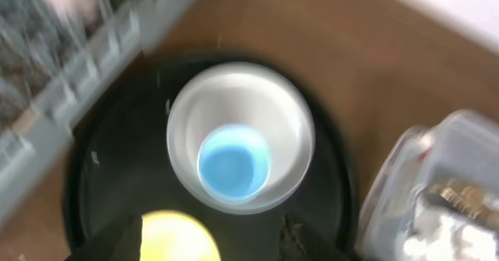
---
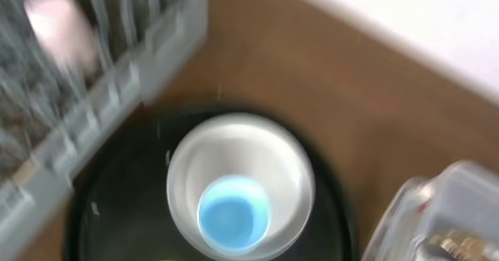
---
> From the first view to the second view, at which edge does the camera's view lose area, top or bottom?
Bottom.
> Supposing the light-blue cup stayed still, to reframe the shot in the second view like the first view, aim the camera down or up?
Down.
